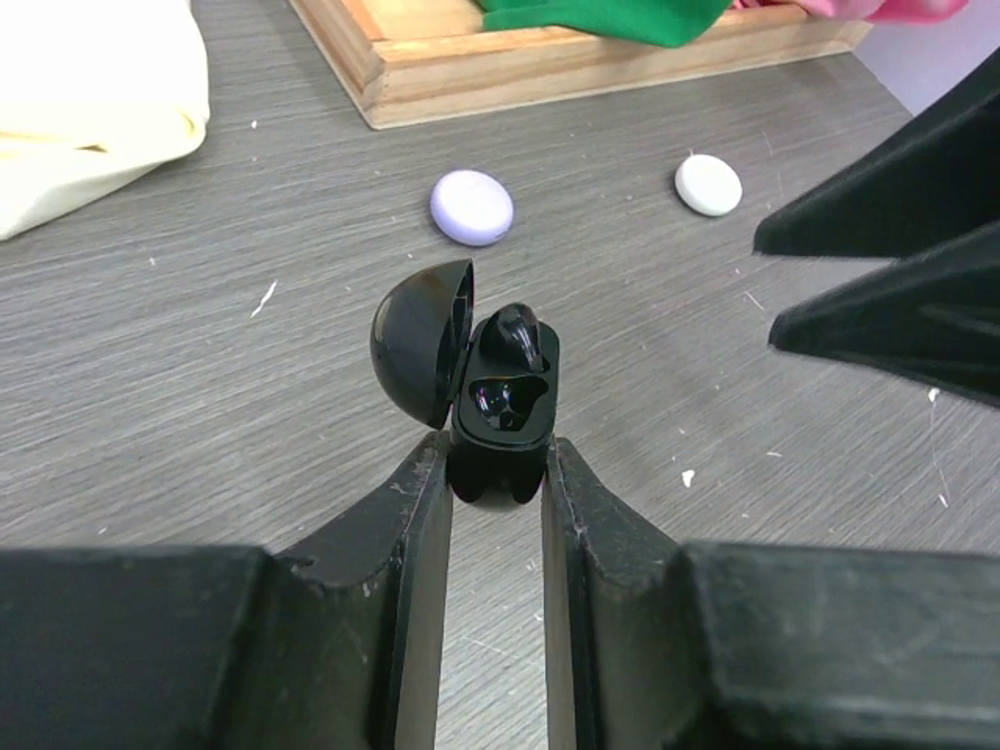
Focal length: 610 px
How far should the jaws open to grab the dark glossy earbud @ <511, 336>?
12 mm
How far should the jaws open to grab the case lid @ <422, 327>?
a: 19 mm
b: 38 mm
a
Say the depth of the case lid @ <422, 327>.
a: 428 mm
b: 221 mm
c: 114 mm
c
